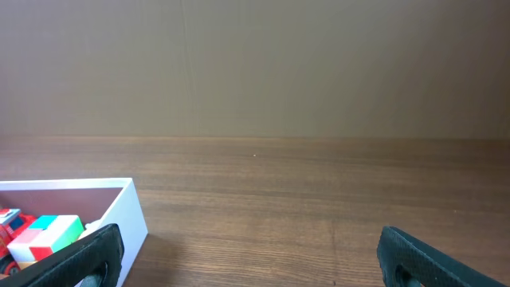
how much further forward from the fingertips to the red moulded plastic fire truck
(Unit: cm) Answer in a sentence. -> In the gripper's forward direction, the gap from the tips to the red moulded plastic fire truck measures 16.6 cm.
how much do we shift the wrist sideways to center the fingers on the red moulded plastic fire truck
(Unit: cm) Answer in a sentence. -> The horizontal offset in the image from the tool tip to the red moulded plastic fire truck is 28.3 cm left.
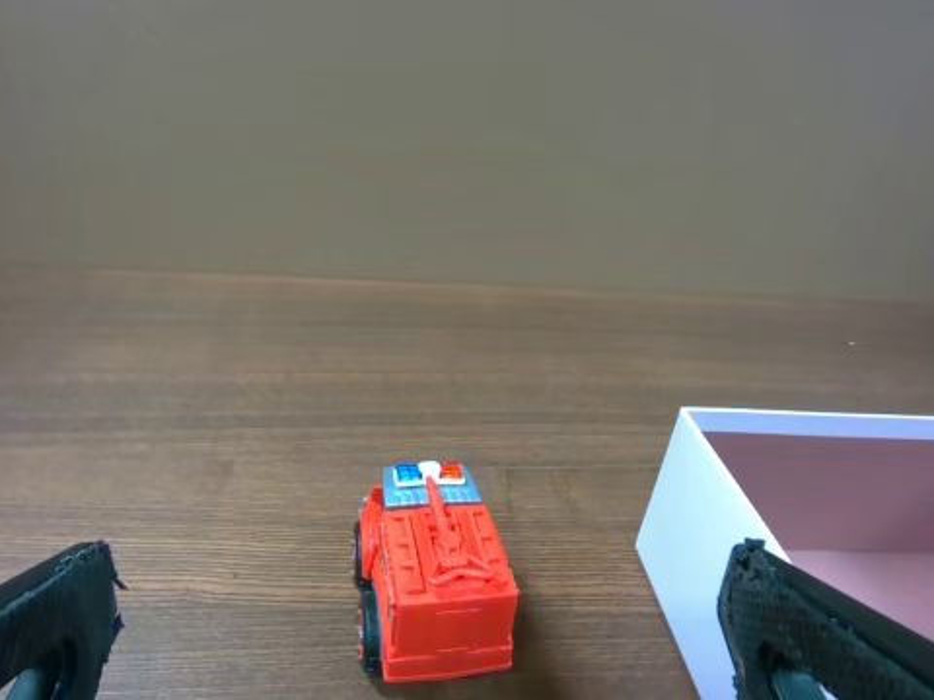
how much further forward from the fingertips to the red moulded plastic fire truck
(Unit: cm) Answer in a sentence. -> In the gripper's forward direction, the gap from the tips to the red moulded plastic fire truck measures 9.8 cm.
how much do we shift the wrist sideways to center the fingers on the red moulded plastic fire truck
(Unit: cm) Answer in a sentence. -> The horizontal offset in the image from the tool tip to the red moulded plastic fire truck is 0.5 cm right.
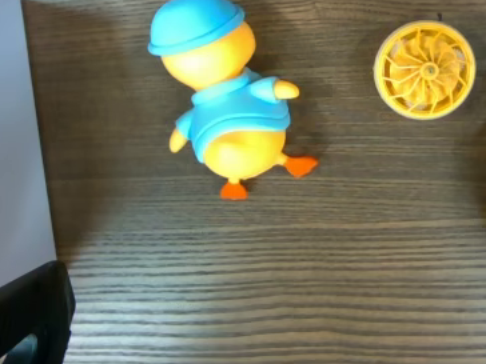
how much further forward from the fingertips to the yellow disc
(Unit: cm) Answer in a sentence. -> In the gripper's forward direction, the gap from the tips to the yellow disc measures 14.6 cm.
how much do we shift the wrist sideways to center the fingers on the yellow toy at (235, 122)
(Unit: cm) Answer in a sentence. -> The horizontal offset in the image from the tool tip to the yellow toy at (235, 122) is 2.8 cm left.
